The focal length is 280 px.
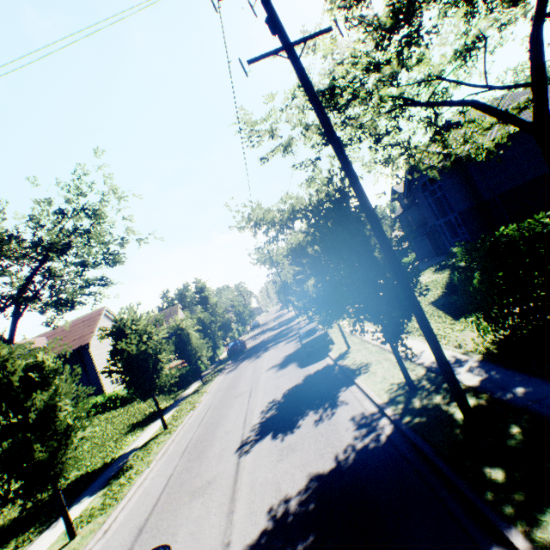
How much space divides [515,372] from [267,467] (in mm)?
6833

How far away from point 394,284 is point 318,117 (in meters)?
4.60

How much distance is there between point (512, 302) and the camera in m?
7.52

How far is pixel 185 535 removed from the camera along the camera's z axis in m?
6.35

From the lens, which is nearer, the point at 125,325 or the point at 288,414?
the point at 288,414

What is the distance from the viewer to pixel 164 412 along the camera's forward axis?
19.4 m

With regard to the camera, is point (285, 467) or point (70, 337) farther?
point (70, 337)

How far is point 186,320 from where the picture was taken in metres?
23.4

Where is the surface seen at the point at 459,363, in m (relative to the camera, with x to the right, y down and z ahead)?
(5.62, 2.69, 8.39)

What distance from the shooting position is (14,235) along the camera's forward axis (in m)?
16.2

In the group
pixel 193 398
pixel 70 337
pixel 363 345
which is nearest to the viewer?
pixel 363 345

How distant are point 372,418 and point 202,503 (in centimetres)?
512

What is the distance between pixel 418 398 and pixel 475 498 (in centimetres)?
341

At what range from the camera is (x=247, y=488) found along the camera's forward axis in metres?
7.06

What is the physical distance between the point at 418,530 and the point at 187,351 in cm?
2030

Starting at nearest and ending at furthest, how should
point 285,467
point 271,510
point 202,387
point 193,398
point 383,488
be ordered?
point 383,488
point 271,510
point 285,467
point 193,398
point 202,387

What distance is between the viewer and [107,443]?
1708cm

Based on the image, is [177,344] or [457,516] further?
[177,344]

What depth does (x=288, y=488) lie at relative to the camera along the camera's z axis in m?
6.41

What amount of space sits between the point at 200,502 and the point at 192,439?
209 inches

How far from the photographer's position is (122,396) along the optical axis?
27672 millimetres

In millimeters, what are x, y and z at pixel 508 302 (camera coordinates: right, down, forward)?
(6453, 772, 7605)

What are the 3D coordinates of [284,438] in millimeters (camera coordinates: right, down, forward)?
(287, 5209, 8750)
